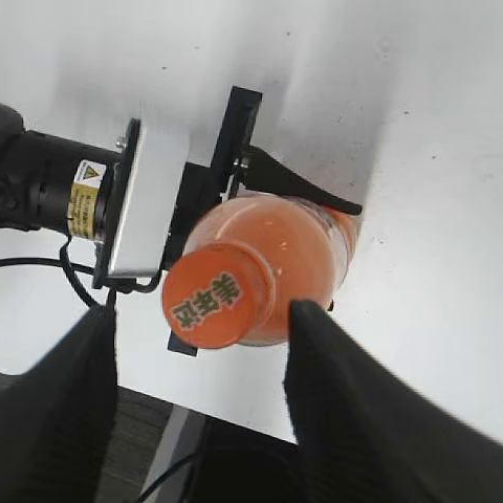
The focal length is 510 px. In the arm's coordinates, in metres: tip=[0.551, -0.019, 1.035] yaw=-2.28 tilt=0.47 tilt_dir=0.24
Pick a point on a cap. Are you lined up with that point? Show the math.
Cap: pixel (210, 296)
Where the gripper would land: (233, 312)
Offset right in the image ≈ -0.007 m
Offset up in the image ≈ 0.005 m
Image right, in the arm's axes = (cos(yaw), sin(yaw)) = (cos(-2.28), sin(-2.28)) = (-0.651, -0.759)
Image up, in the arm's axes = (-sin(yaw), cos(yaw)) = (0.759, -0.651)
Move = offset right × image right + offset up × image up = -0.007 × (-0.651, -0.759) + 0.005 × (0.759, -0.651) = (0.008, 0.002) m
Goal = tip + move = (0.551, -0.019) + (0.008, 0.002) = (0.559, -0.017) m
Length of the move = √(0.008² + 0.002²) = 0.008 m
Lined up (within 0.02 m)? 0.008 < 0.02, so yes
